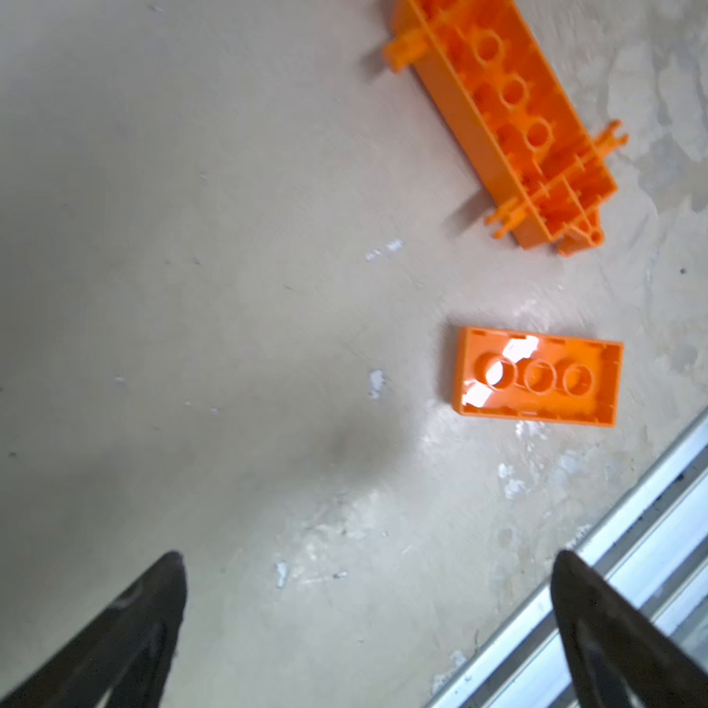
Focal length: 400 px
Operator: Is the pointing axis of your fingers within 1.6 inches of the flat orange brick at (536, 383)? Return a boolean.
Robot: False
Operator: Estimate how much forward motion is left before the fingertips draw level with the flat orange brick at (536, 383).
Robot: 0.073 meters.
